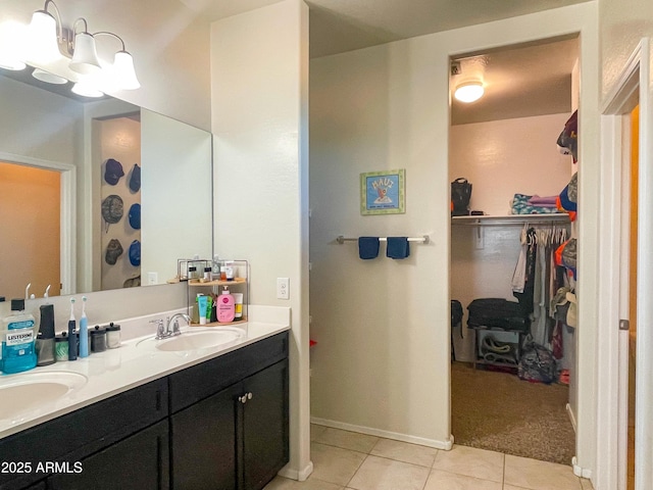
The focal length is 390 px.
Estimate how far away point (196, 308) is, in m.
2.27
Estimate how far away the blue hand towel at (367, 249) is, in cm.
273.2
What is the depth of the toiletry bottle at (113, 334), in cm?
177.3
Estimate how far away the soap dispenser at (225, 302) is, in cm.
226.6
